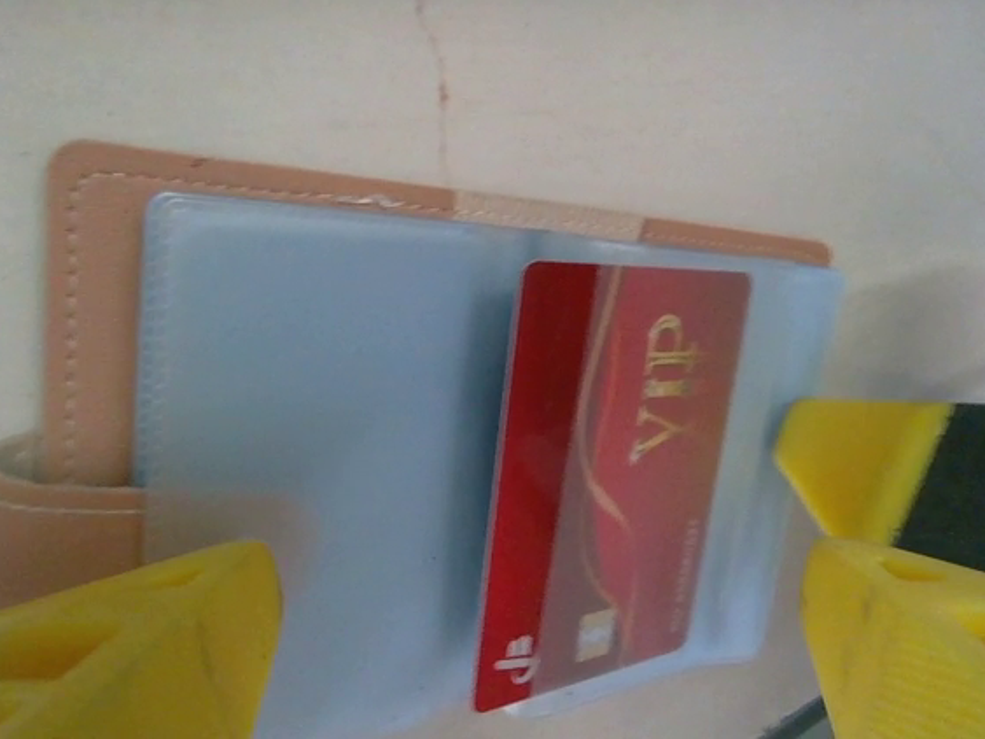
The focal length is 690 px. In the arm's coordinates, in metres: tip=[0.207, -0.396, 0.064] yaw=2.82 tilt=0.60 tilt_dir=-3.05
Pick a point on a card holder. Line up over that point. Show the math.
Card holder: at (100, 302)
Going straight down, the gripper lands at: (428, 474)
Gap right in the image ~ -0.046 m
Gap up in the image ~ 0.037 m
Image right, in the arm's axes = (cos(yaw), sin(yaw)) = (cos(2.82), sin(2.82)) = (-0.949, 0.316)
Image up, in the arm's axes = (-sin(yaw), cos(yaw)) = (-0.316, -0.949)
Move = gap right * image right + gap up * image up = -0.046 * (-0.949, 0.316) + 0.037 * (-0.316, -0.949) = (0.032, -0.050) m
Goal = tip + move = (0.207, -0.396) + (0.032, -0.050) = (0.239, -0.446) m
Length of the move = sqrt(0.032**2 + (-0.050)**2) = 0.059 m
Lined up before moving (within 0.02 m)? 0.059 >= 0.02, so no
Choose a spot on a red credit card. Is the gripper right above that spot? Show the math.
Red credit card: at (613, 477)
Going straight down, the gripper lands at: (428, 474)
Gap right in the image ~ 0.033 m
Gap up in the image ~ -0.004 m
Image right, in the arm's axes = (cos(yaw), sin(yaw)) = (cos(2.82), sin(2.82)) = (-0.949, 0.316)
Image up, in the arm's axes = (-sin(yaw), cos(yaw)) = (-0.316, -0.949)
Move = gap right * image right + gap up * image up = 0.033 * (-0.949, 0.316) + (-0.004) * (-0.316, -0.949) = (-0.030, 0.014) m
Goal = tip + move = (0.207, -0.396) + (-0.030, 0.014) = (0.177, -0.382) m
Length of the move = sqrt((-0.030)**2 + 0.014**2) = 0.033 m
Lined up (within 0.02 m)? 0.033 >= 0.02, so no
